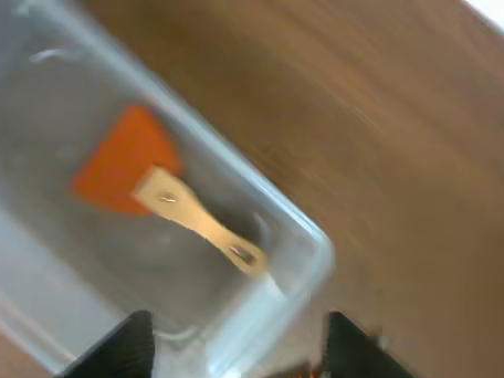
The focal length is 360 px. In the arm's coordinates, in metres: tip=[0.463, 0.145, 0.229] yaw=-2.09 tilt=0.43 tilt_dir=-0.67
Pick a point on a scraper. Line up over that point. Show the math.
Scraper: at (126, 166)
Going straight down, the gripper lands at: (221, 236)
Gap right in the picture ~ -0.086 m
Gap up in the picture ~ 0.062 m
Picture right, in the arm's axes = (cos(yaw), sin(yaw)) = (cos(-2.09), sin(-2.09)) = (-0.496, -0.868)
Picture up, in the arm's axes = (-sin(yaw), cos(yaw)) = (0.868, -0.496)
Move = gap right * picture right + gap up * picture up = -0.086 * (-0.496, -0.868) + 0.062 * (0.868, -0.496) = (0.096, 0.044) m
Goal = tip + move = (0.463, 0.145) + (0.096, 0.044) = (0.559, 0.189) m
Distance to move = sqrt(0.096**2 + 0.044**2) = 0.106 m
Lined up to begin with (within 0.02 m)? 0.106 >= 0.02, so no
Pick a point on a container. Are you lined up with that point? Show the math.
Container: at (19, 243)
Going straight down, the gripper lands at: (221, 236)
Gap right in the picture ~ -0.184 m
Gap up in the picture ~ -0.008 m
Picture right, in the arm's axes = (cos(yaw), sin(yaw)) = (cos(-2.09), sin(-2.09)) = (-0.496, -0.868)
Picture up, in the arm's axes = (-sin(yaw), cos(yaw)) = (0.868, -0.496)
Move = gap right * picture right + gap up * picture up = -0.184 * (-0.496, -0.868) + (-0.008) * (0.868, -0.496) = (0.084, 0.164) m
Goal = tip + move = (0.463, 0.145) + (0.084, 0.164) = (0.547, 0.309) m
Distance to move = sqrt(0.084**2 + 0.164**2) = 0.184 m
Lined up (within 0.02 m)? 0.184 >= 0.02, so no
